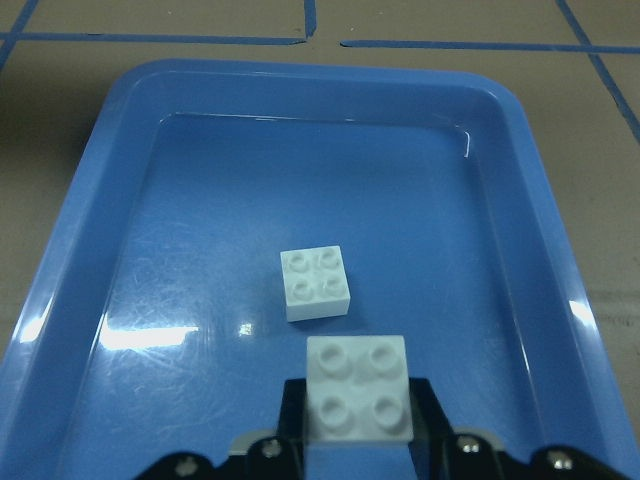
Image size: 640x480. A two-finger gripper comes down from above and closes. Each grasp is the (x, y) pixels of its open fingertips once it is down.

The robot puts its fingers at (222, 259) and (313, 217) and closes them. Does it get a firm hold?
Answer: No

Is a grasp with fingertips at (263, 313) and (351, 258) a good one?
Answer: Yes

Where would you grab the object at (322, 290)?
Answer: [[262, 294], [362, 283]]

